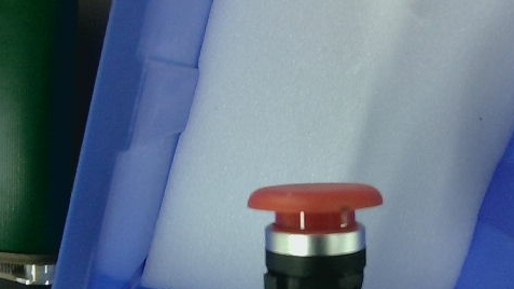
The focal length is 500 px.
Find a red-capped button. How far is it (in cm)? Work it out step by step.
Location: (305, 207)
Opposite edges: (260, 209), (372, 206)
Span in pixels = √((372 - 260)² + (209 - 206)²) = 112 px
Physical span ≈ 3.4 cm
Depth = focal length × physical span / span in pixels = 500 × 3.4 / 112 = 15.2 cm
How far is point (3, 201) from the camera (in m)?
0.237
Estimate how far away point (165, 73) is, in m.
0.196
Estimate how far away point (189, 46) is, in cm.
23.8
